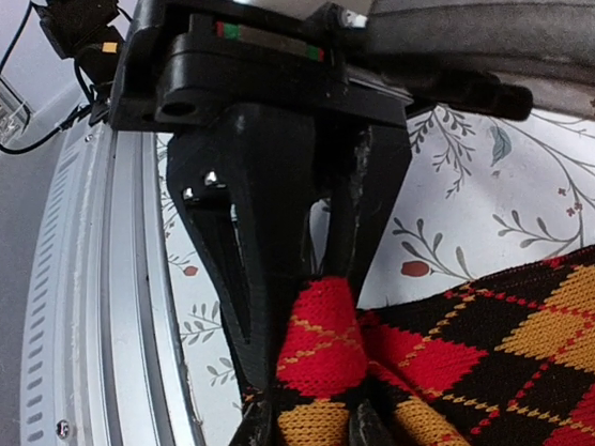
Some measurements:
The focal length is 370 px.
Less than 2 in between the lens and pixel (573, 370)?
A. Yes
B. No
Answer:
B.
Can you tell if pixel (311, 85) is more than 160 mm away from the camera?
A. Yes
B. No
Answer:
B.
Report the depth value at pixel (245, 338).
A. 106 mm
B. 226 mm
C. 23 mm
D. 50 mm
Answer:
A.
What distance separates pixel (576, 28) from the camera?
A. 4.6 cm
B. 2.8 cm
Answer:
B.
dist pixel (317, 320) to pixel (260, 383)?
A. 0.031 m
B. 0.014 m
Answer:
A.
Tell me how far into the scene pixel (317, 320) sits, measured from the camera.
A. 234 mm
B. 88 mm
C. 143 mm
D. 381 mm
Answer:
B.
